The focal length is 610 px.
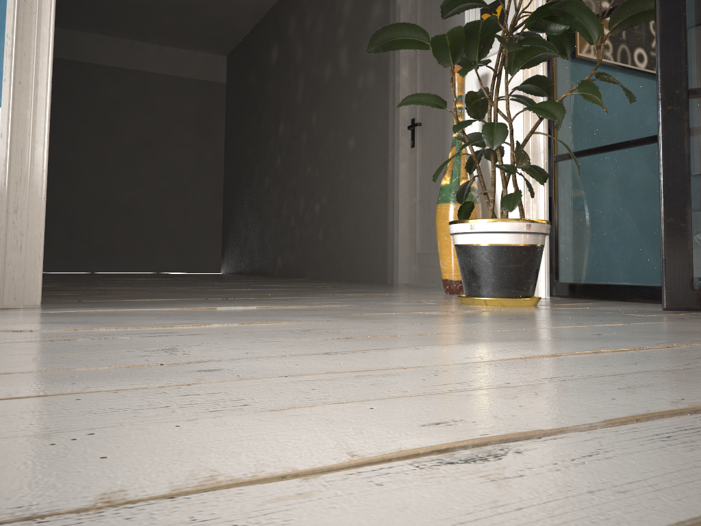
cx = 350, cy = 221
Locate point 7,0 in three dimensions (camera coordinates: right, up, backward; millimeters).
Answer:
(-1037, 669, -1832)

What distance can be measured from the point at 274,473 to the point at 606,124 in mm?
2517

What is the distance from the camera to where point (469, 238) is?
2086 millimetres

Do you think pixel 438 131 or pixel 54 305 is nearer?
pixel 54 305

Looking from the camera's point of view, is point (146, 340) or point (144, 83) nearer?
point (146, 340)

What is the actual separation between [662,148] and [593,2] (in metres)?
1.12

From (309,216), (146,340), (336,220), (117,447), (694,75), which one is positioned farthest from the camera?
(309,216)

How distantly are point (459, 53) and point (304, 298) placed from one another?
1.07 metres

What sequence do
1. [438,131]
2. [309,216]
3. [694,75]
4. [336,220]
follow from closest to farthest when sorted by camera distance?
1. [694,75]
2. [438,131]
3. [336,220]
4. [309,216]

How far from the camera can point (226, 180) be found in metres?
8.11

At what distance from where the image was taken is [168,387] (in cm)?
65

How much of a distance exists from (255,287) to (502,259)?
1.78 meters

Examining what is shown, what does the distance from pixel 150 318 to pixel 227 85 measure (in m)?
7.25

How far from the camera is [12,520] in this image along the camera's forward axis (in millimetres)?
316

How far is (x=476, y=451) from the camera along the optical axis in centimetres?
44

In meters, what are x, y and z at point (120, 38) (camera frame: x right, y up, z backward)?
(-2.95, 2.35, -7.77)

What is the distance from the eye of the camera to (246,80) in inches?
296

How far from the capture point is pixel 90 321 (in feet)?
4.43

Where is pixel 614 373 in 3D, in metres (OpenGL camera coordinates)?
(0.34, -0.19, -0.77)

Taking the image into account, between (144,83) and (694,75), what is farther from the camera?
(144,83)

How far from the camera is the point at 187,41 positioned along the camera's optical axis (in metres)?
7.85

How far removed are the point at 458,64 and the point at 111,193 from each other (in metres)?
6.23

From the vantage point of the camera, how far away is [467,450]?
443mm
